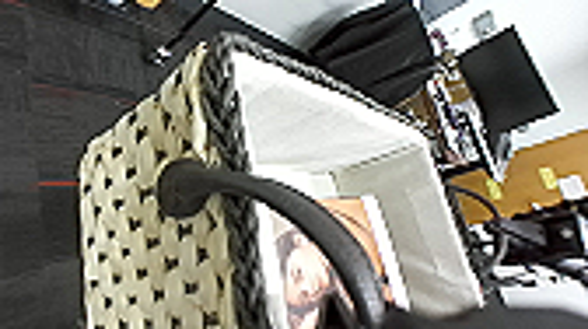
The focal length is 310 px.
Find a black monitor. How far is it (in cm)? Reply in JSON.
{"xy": [505, 82], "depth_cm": 182.7}
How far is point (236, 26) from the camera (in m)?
1.792
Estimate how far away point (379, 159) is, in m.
0.455
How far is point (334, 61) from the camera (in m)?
1.687
